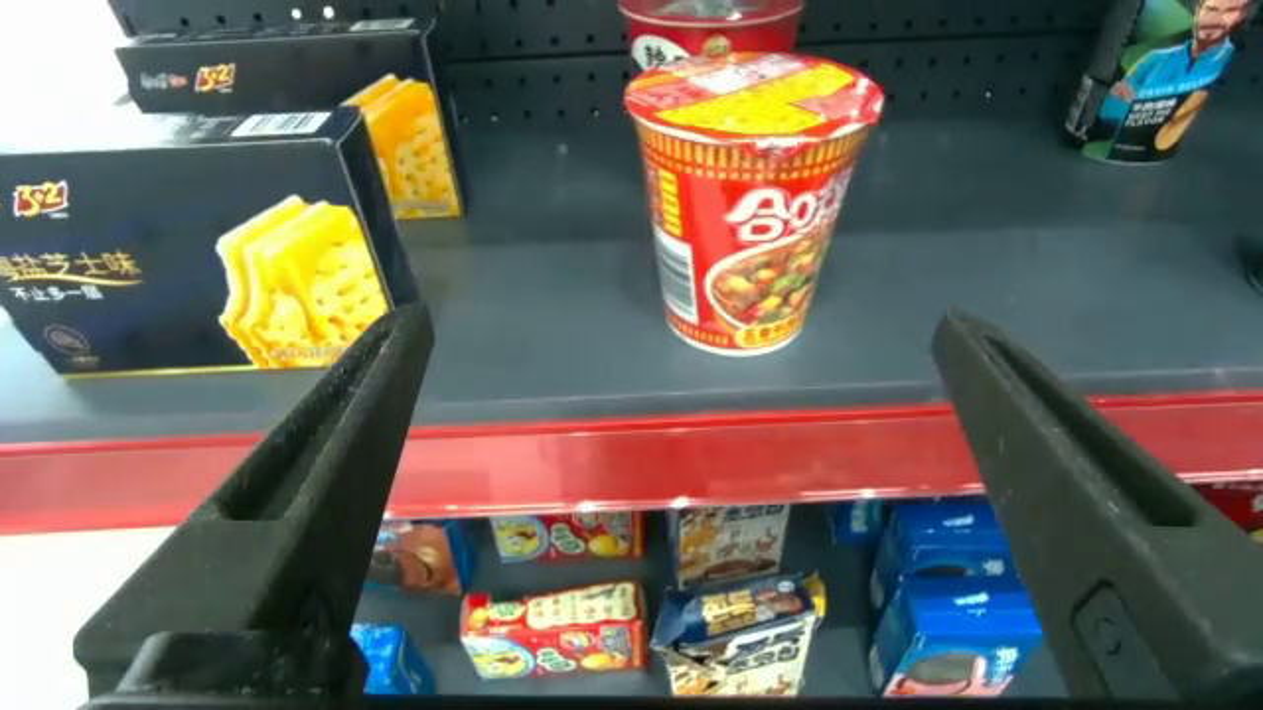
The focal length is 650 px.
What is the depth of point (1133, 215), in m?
0.366
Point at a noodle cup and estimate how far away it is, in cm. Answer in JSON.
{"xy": [756, 121], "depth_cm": 21.6}
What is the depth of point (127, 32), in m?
0.447
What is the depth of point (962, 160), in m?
0.425
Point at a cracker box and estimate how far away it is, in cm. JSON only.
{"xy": [563, 632], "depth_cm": 53.9}
